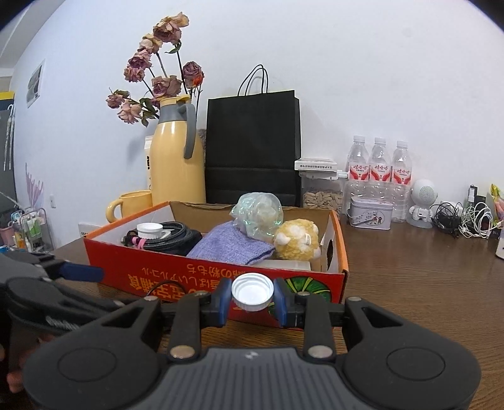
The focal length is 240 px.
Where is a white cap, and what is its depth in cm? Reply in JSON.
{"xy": [247, 291], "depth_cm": 13.1}
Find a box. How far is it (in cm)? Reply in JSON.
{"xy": [132, 271], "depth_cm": 24.7}
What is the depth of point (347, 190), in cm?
58.2
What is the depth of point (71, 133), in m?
0.942
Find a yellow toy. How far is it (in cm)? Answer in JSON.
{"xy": [296, 238], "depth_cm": 26.2}
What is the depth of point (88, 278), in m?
0.208
